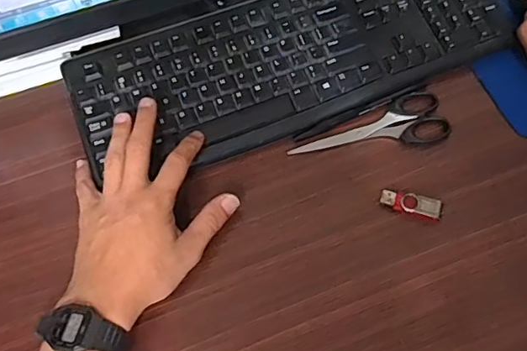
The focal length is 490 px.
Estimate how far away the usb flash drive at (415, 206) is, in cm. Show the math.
Edges: (379, 197), (442, 211)
Physical size ≈ 5.6 cm
Size in pixels = √((442 − 379)² + (211 − 197)²) = 65 px
Depth = focal length × physical size / size in pixels = 490 × 5.6 / 65 = 42.2 cm
